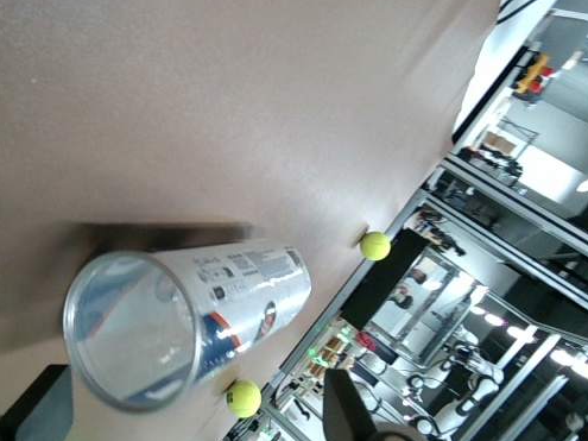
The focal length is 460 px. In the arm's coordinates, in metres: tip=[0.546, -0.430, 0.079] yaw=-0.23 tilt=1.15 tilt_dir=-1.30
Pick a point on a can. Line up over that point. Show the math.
Can: pixel (156, 321)
Going straight down, the gripper lands at: (48, 250)
Gap right in the picture ≈ 0.018 m
Gap up in the picture ≈ -0.053 m
Picture right, in the arm's axes = (cos(yaw), sin(yaw)) = (cos(-0.23), sin(-0.23)) = (0.974, -0.228)
Picture up, in the arm's axes = (-sin(yaw), cos(yaw)) = (0.228, 0.974)
Move = gap right × picture right + gap up × picture up = 0.018 × (0.974, -0.228) + (-0.053) × (0.228, 0.974) = (0.005, -0.056) m
Goal = tip + move = (0.546, -0.430) + (0.005, -0.056) = (0.551, -0.486) m
Length of the move = √(0.005² + (-0.056)²) = 0.056 m
Lined up already (within 0.02 m)? 0.056 ≥ 0.02, so no
